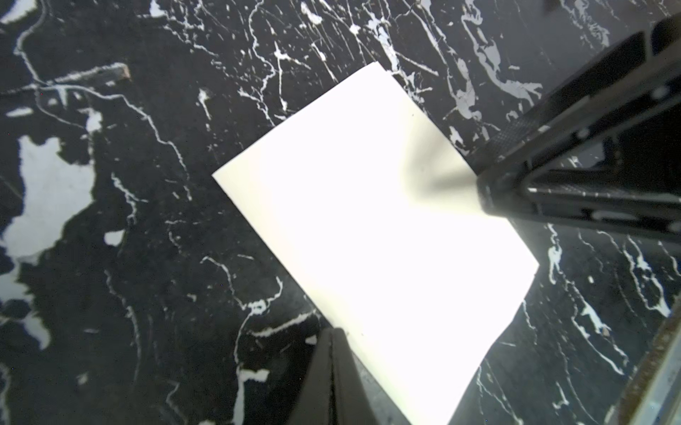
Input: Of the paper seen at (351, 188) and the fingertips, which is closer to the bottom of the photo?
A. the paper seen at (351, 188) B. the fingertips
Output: B. the fingertips
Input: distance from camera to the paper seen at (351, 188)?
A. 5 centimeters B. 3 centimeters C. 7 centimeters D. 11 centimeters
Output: D. 11 centimeters
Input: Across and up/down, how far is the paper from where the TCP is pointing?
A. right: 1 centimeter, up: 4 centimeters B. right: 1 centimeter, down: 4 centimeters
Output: A. right: 1 centimeter, up: 4 centimeters
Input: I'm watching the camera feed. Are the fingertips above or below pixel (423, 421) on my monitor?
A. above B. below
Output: A. above
